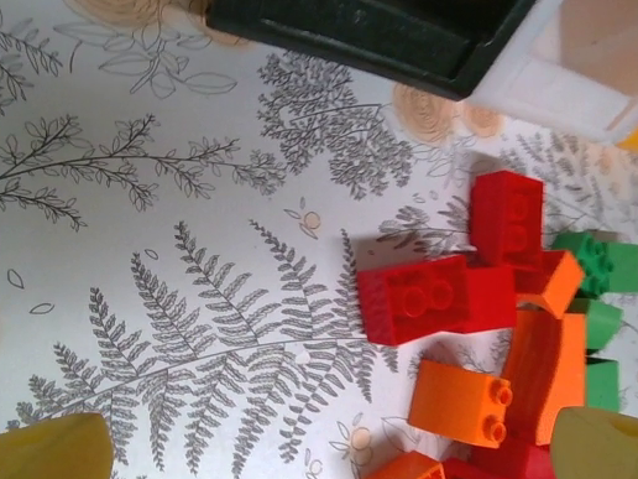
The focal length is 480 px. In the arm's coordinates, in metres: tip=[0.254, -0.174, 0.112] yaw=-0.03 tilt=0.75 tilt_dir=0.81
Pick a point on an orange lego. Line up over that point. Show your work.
Orange lego: pixel (460, 405)
Spot straight below the gripper: (188, 368)
Error right in the image: about 0.117 m
Error up in the image: about -0.025 m
Image right, in the arm's axes = (cos(yaw), sin(yaw)) = (cos(-0.03), sin(-0.03)) = (1.000, -0.030)
Image up, in the arm's axes = (-sin(yaw), cos(yaw)) = (0.030, 1.000)
Move = error right * image right + error up * image up = 0.117 * (1.000, -0.030) + (-0.025) * (0.030, 1.000) = (0.116, -0.029) m
New position = tip + move = (0.254, -0.174) + (0.116, -0.029) = (0.370, -0.203) m
Length of the move = sqrt(0.116^2 + (-0.029)^2) = 0.120 m
Lined up to begin with (within 0.02 m)? 0.120 >= 0.02, so no
